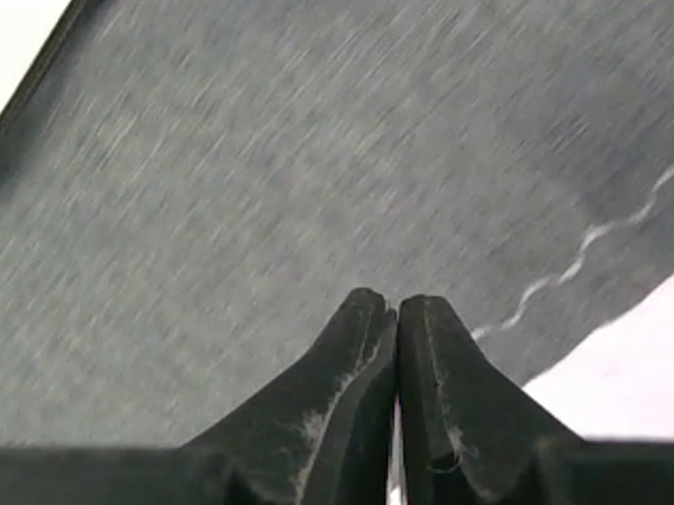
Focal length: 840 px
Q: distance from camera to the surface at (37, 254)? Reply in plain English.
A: In camera coordinates, the surface at (37, 254) has a depth of 0.249m.
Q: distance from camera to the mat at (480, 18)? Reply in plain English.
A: In camera coordinates, the mat at (480, 18) has a depth of 0.178m.
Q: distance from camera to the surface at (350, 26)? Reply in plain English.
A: In camera coordinates, the surface at (350, 26) has a depth of 0.187m.
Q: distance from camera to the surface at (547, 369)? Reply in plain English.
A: In camera coordinates, the surface at (547, 369) has a depth of 0.225m.
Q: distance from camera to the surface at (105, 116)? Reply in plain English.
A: In camera coordinates, the surface at (105, 116) has a depth of 0.217m.
